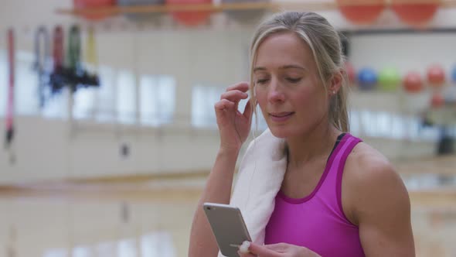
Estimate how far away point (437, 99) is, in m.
10.266
